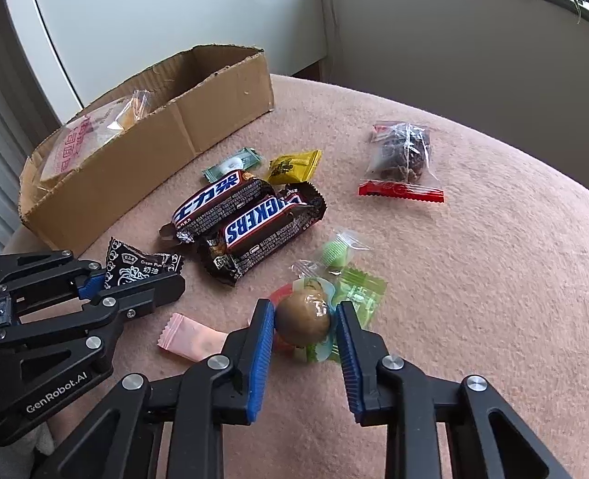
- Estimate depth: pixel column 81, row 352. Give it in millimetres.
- That's 80mm.
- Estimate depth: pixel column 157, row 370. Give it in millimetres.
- That's 129mm.
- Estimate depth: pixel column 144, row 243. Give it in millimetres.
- That's 183mm.
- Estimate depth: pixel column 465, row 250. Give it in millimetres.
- That's 147mm.
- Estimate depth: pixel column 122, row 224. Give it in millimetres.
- That's 197mm.
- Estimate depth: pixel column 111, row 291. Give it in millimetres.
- That's 119mm.
